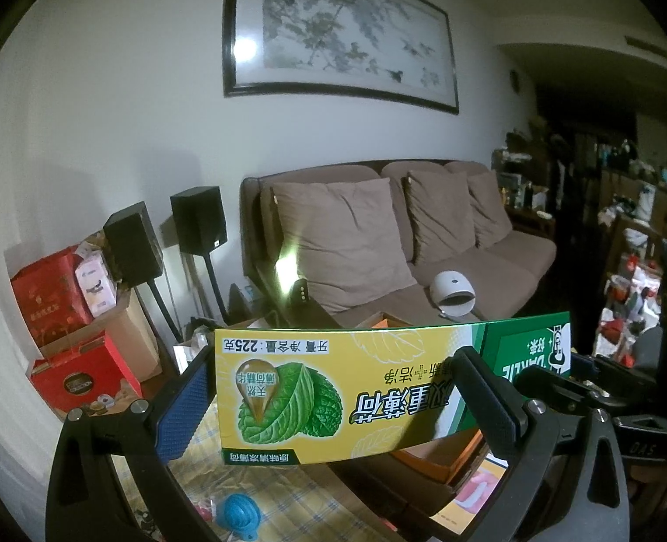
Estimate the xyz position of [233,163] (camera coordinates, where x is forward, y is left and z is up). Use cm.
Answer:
(102.1, 42.2, 45.1)

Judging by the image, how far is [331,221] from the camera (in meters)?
1.015

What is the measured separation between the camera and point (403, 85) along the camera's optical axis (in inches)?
52.54

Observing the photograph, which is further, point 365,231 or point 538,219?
point 538,219

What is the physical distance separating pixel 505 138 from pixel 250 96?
2.639m

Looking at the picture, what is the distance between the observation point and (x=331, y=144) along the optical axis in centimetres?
123.5

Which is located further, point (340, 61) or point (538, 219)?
point (538, 219)

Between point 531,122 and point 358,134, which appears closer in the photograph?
point 358,134

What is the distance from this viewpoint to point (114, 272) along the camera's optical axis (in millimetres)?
658

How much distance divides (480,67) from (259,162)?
2.301 meters

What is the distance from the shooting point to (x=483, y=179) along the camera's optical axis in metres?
1.570

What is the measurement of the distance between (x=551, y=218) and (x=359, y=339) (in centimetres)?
212.4

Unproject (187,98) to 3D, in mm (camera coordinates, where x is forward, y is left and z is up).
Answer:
(804, 591, 692)

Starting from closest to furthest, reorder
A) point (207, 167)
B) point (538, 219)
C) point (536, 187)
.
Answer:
point (207, 167) → point (538, 219) → point (536, 187)

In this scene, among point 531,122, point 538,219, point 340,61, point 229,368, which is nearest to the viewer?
point 229,368

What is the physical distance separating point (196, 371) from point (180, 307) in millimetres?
1186

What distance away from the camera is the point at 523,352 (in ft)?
0.402

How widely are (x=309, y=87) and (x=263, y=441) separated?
4.419ft

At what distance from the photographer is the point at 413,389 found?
0.102 meters

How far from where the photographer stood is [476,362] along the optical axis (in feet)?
0.297

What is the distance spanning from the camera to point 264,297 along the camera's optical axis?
997mm

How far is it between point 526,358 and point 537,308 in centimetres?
191.7

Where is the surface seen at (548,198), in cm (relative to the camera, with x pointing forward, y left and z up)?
(224.1, -241.7, 82.1)
